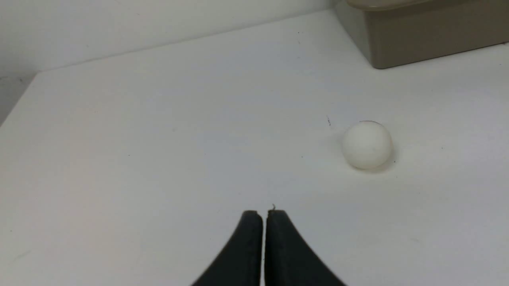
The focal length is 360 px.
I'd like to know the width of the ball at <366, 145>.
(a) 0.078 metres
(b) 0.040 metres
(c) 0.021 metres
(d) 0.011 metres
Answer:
(b) 0.040 metres
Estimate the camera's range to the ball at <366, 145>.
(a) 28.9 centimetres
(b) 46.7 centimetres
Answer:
(a) 28.9 centimetres
